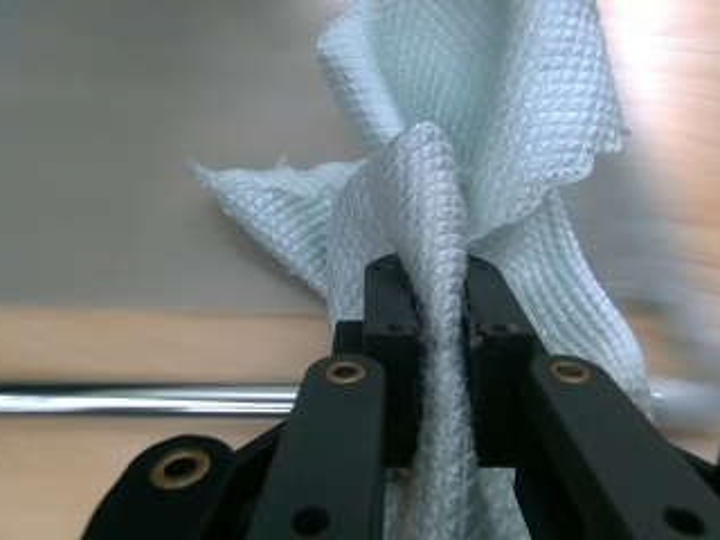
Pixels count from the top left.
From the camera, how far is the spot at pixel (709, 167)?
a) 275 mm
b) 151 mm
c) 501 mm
b

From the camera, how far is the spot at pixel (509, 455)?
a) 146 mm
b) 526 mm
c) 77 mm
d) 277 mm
c

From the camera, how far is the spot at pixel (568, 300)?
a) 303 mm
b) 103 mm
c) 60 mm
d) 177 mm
b

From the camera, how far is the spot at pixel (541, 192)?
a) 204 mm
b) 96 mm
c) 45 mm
b

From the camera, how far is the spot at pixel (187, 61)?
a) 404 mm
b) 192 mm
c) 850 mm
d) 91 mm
b

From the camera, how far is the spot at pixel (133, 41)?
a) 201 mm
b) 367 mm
a

